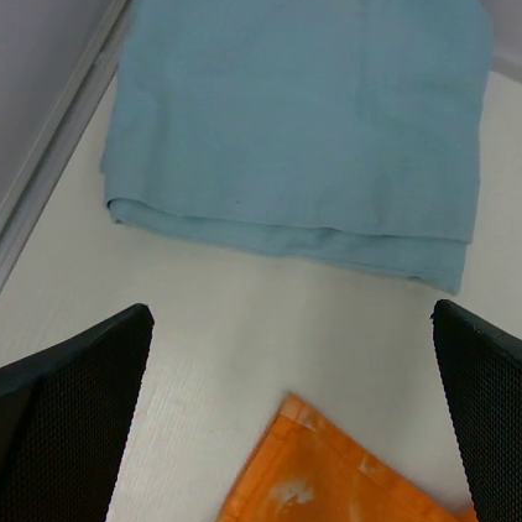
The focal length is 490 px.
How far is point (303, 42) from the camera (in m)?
0.439
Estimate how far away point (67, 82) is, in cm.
47.7
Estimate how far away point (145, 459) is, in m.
0.390
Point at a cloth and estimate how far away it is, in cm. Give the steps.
Location: (298, 110)
Opposite edges: (119, 75), (476, 138)
Apparent size = sqrt((476 - 119)^2 + (138 - 75)^2) = 363 px
Real size: about 32.9 cm
Distance from the camera = focal length * real size / apparent size = 490 * 32.9 / 363 = 44.4 cm
